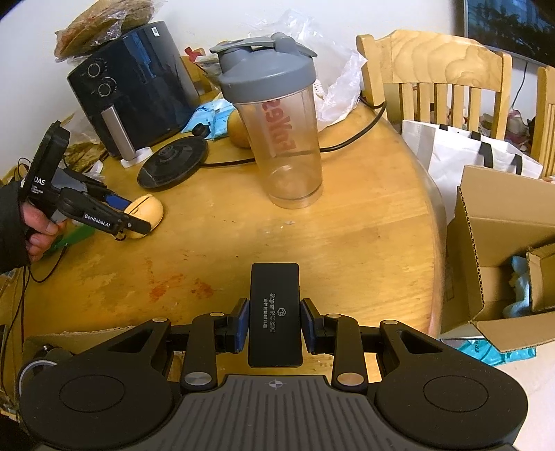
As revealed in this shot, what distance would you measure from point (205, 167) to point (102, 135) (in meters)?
0.328

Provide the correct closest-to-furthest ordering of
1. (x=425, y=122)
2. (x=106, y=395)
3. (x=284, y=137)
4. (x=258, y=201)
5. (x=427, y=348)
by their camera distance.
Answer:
(x=106, y=395), (x=427, y=348), (x=284, y=137), (x=258, y=201), (x=425, y=122)

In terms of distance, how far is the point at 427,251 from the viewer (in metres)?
0.250

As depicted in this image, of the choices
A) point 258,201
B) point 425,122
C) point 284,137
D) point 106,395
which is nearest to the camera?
point 106,395

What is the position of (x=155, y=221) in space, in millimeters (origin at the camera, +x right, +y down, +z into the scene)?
(-183, -29, 343)

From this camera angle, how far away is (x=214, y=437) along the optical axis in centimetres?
3.8

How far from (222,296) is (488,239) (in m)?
0.478

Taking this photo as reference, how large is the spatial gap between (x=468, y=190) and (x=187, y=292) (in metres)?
0.426

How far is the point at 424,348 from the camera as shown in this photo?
0.231 feet

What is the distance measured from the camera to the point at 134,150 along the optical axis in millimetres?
475

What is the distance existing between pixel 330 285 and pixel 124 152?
19.69 inches

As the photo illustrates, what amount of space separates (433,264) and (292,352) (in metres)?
0.204

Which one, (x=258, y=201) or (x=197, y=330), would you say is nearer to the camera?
(x=197, y=330)

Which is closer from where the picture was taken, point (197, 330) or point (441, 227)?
point (197, 330)

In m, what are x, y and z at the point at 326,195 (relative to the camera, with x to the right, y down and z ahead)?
(0.057, -0.059, 0.321)

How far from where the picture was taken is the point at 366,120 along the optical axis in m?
0.430

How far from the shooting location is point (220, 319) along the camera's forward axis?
94 millimetres

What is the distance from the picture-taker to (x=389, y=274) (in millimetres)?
244

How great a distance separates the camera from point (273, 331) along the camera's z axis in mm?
118

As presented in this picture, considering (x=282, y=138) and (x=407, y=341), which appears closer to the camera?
(x=407, y=341)

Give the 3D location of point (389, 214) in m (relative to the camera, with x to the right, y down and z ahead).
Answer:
(0.128, -0.032, 0.288)

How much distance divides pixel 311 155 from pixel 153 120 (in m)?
0.436

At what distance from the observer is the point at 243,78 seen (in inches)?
7.35
